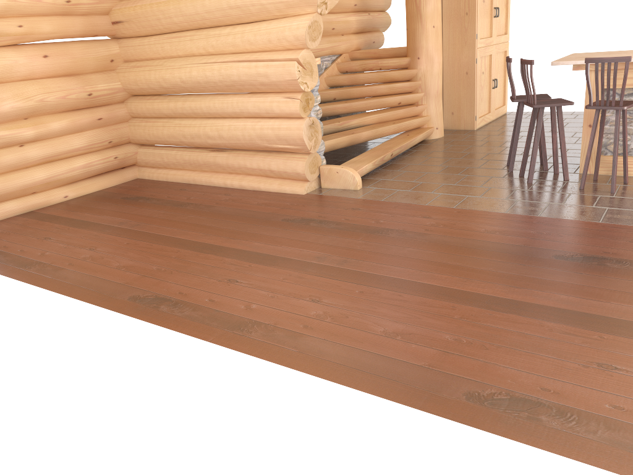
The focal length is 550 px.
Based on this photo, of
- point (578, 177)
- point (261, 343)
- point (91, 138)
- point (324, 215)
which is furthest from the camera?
point (91, 138)

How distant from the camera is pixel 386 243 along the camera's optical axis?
4789 millimetres

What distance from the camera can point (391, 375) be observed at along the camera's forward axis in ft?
9.77

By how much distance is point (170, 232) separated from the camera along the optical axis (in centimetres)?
562

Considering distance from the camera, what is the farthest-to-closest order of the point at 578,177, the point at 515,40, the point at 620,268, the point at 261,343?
1. the point at 515,40
2. the point at 578,177
3. the point at 620,268
4. the point at 261,343

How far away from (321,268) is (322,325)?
3.02 ft

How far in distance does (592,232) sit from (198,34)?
199 inches

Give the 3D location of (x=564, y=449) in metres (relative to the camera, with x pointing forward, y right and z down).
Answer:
(2.36, 1.07, 0.91)

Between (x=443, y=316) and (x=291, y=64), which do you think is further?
(x=291, y=64)

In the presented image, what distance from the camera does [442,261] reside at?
4.32 metres

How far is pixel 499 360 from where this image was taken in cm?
302

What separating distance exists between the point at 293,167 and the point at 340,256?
2.20 meters

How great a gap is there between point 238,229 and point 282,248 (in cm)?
80

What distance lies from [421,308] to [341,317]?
1.75ft

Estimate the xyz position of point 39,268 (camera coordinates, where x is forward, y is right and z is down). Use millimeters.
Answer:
(4988, -2517, 284)

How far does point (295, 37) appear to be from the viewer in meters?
5.98

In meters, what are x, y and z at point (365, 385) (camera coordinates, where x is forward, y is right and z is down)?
(2.91, 0.26, 0.78)

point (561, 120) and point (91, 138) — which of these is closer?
point (561, 120)

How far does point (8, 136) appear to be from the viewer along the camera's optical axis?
658cm

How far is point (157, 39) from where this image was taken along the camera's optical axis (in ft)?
23.8

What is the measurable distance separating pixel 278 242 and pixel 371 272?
1155 mm

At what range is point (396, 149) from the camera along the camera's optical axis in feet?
24.9

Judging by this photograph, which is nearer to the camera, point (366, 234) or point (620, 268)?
point (620, 268)
